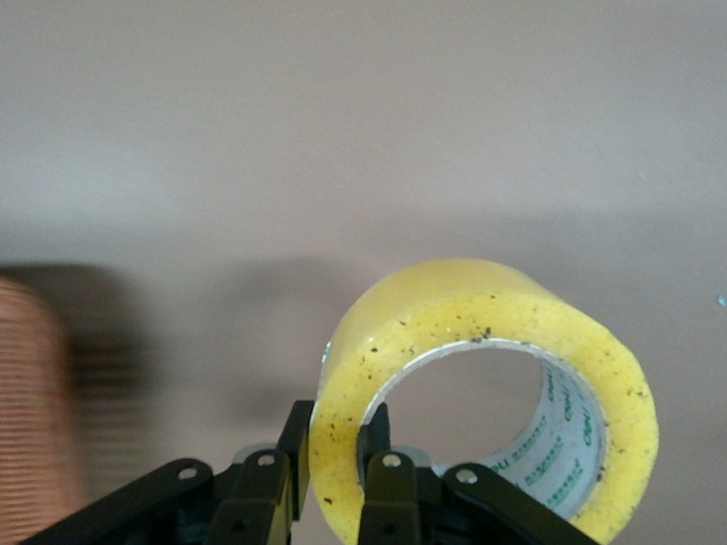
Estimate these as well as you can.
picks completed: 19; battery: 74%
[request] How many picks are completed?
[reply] 19 picks
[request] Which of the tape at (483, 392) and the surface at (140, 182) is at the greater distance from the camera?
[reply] Comparing how far the tape at (483, 392) and the surface at (140, 182) are from the camera, the farther is the tape at (483, 392).
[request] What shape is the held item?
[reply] A ring
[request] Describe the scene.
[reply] A black gripper holds a yellowish roll of tape by its rim above a plain grey surface. The roll's white inner core has green lettering, and dark specks dot its side. A ribbed orange-brown object is partly visible at the left edge.
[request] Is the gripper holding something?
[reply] Yes, it is.
